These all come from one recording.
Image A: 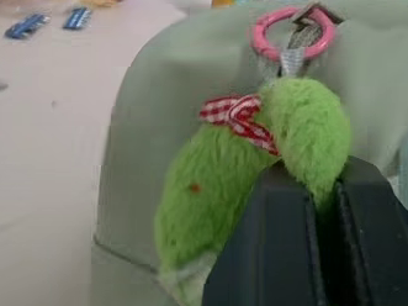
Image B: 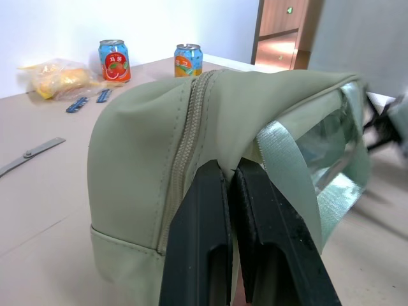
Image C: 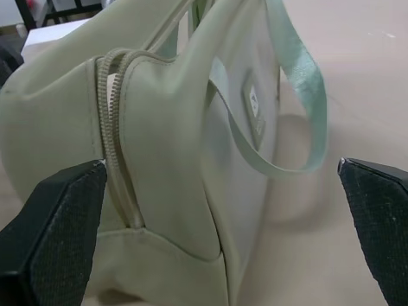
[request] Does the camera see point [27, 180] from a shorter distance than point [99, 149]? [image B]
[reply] No.
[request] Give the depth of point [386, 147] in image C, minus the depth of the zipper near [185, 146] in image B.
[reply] 17.8 centimetres.
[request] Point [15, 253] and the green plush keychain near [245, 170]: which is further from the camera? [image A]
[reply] Point [15, 253].
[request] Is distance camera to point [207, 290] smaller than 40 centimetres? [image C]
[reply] Yes.
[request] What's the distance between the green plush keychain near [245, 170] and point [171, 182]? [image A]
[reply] 2.4 centimetres.
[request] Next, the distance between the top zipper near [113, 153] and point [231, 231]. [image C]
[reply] 6.8 centimetres.
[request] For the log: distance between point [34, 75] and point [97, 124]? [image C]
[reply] 4.8 centimetres.
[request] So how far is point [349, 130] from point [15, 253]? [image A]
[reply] 20.7 centimetres.
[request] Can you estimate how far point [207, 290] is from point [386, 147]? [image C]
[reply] 20.4 centimetres.
